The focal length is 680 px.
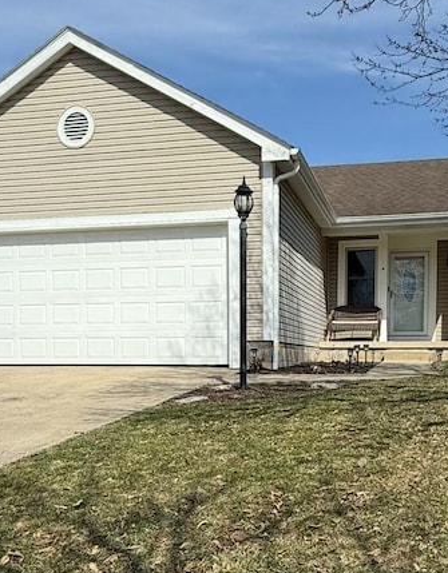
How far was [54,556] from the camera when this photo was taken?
326cm

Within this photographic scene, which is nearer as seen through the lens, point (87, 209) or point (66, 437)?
point (66, 437)

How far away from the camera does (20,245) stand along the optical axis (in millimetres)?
11898

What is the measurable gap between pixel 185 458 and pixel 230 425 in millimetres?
1008

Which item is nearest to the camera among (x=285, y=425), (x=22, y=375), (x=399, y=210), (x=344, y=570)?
(x=344, y=570)

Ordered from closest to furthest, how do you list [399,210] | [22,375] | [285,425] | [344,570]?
[344,570], [285,425], [22,375], [399,210]

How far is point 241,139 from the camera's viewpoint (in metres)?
10.9

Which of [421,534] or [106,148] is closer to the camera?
[421,534]

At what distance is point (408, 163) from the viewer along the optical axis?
58.4ft

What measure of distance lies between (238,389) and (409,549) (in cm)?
473

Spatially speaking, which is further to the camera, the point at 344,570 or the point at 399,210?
the point at 399,210

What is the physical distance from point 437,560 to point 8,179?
10.6 meters

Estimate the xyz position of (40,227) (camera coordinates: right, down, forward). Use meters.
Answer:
(-2.97, -0.92, 11.65)

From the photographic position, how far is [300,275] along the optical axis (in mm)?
12440

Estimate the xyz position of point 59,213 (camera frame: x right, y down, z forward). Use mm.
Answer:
(-2659, -1157, 11625)

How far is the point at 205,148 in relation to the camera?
11110 mm

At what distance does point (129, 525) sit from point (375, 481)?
4.78 ft

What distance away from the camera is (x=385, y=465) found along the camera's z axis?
4.17 m

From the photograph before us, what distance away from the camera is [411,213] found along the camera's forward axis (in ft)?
44.8

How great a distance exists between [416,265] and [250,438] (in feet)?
36.7

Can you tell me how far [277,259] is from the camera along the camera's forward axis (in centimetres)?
1058

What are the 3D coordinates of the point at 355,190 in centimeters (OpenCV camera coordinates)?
(306, -220, 1617)

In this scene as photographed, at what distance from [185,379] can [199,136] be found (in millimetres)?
4115
